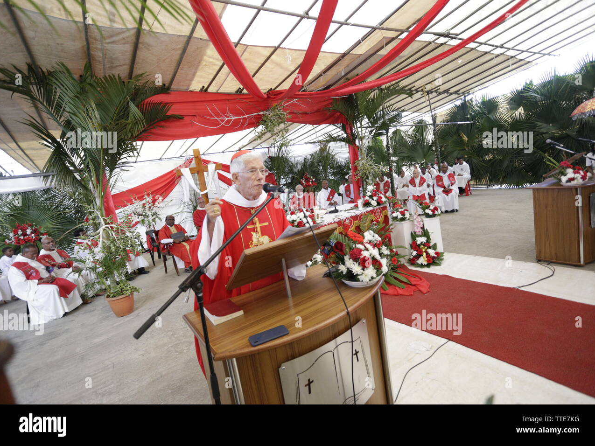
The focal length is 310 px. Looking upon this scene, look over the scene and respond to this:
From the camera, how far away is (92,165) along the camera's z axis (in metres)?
5.01

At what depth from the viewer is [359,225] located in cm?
578

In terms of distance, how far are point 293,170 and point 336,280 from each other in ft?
36.8

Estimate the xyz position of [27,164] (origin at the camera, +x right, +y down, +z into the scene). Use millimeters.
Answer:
(-8189, -1761, 9444)

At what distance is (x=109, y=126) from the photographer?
190 inches

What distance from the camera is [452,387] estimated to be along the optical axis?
8.64ft

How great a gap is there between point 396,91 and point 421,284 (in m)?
4.92

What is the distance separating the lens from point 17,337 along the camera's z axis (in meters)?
5.43

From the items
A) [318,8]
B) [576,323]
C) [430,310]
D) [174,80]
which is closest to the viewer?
[576,323]

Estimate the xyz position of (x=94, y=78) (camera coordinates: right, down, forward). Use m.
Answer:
(-3.14, -2.24, 4.80)

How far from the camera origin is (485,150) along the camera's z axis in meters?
13.6

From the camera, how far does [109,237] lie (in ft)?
17.4

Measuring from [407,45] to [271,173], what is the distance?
6237mm

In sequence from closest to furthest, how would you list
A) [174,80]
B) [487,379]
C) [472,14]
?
1. [487,379]
2. [174,80]
3. [472,14]

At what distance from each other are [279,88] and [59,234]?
22.0 feet

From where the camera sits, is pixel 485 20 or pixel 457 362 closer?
pixel 457 362

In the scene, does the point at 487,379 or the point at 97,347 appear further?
the point at 97,347

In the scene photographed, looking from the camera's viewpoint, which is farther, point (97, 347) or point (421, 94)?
point (421, 94)

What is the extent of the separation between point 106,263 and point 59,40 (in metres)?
3.33

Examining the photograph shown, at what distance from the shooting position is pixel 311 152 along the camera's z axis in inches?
556

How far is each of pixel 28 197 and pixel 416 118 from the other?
1774 cm

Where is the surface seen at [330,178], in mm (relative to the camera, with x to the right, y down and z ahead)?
(1510, -2026, 14086)

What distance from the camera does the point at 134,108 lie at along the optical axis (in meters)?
4.64
